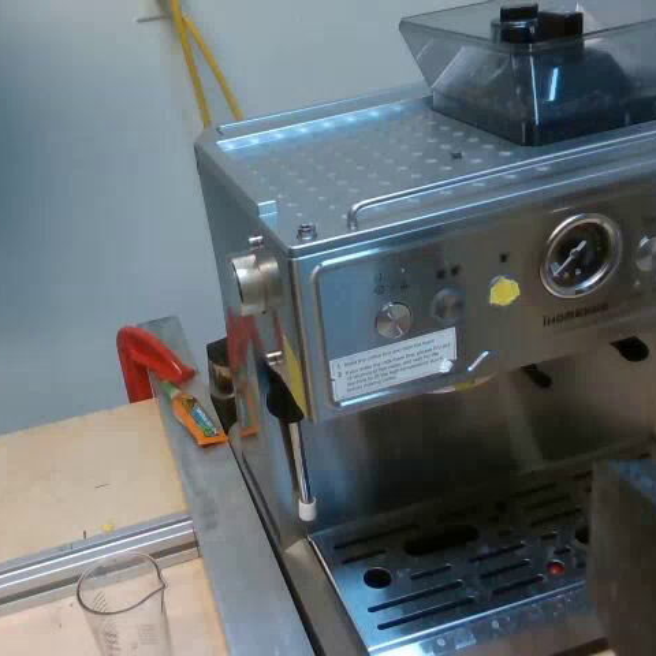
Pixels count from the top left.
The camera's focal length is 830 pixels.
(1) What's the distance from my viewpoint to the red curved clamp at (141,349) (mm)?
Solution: 878 mm from the camera.
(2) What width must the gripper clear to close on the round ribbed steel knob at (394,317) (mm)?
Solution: Looks like 19 mm.
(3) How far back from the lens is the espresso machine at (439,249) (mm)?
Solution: The camera is 404 mm from the espresso machine at (439,249).
